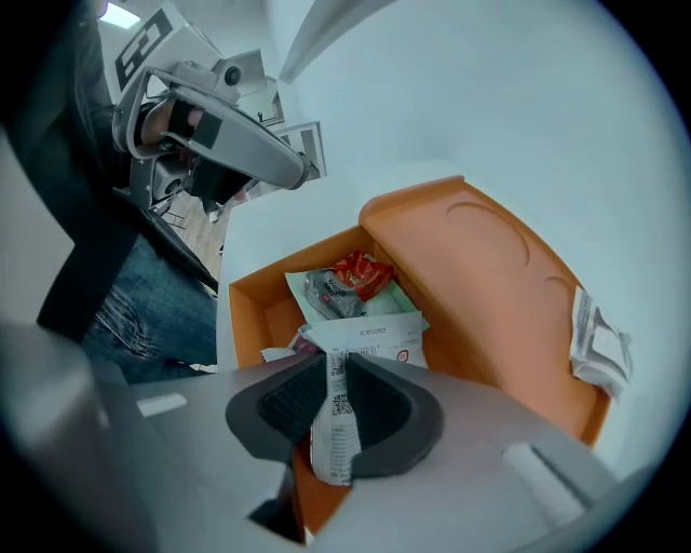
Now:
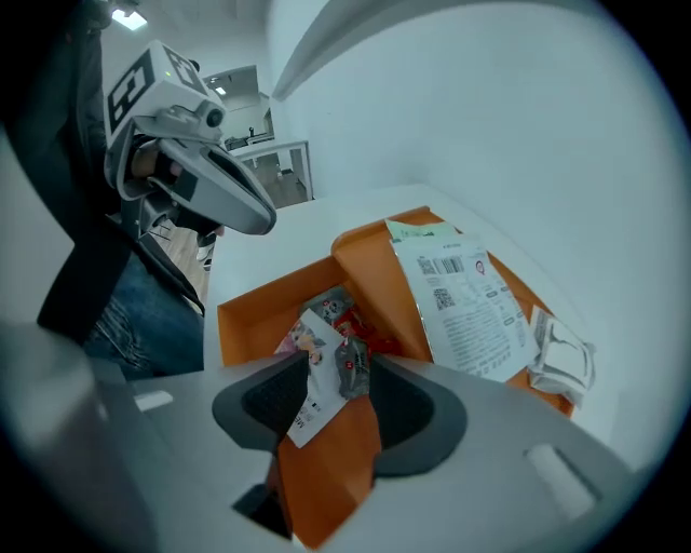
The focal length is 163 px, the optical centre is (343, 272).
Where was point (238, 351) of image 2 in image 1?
[254, 337]
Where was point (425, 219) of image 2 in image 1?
[460, 189]
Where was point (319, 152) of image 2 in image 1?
[330, 133]
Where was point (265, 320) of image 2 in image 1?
[283, 298]
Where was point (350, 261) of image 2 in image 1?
[381, 231]
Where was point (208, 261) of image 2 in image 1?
[222, 247]
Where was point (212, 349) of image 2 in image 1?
[226, 331]
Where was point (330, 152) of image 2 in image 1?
[344, 131]
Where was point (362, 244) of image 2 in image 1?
[392, 213]
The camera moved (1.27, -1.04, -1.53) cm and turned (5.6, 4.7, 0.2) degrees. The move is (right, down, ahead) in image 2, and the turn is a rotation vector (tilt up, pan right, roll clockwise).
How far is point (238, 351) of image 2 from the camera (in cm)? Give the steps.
Match in image 1: (254, 337)
Lens distortion: too large to triangulate
Depth by eye: about 12.5 cm
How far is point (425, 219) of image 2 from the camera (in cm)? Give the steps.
Match in image 1: (460, 189)
Lens distortion: too large to triangulate
Depth by eye: about 18.1 cm
